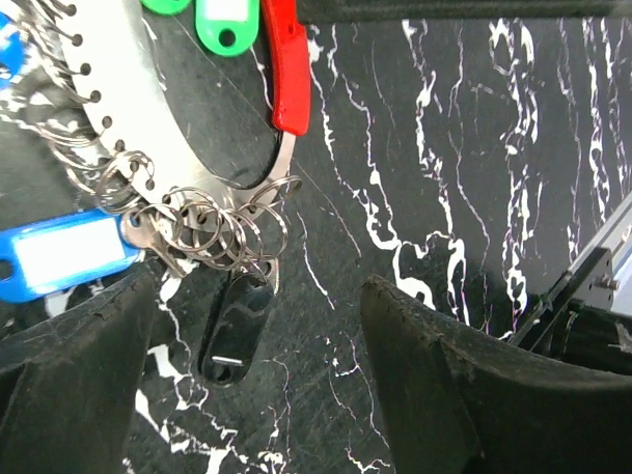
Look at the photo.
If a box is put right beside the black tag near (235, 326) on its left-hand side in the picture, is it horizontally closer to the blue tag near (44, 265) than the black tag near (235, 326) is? Yes
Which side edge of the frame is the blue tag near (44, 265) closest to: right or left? Left
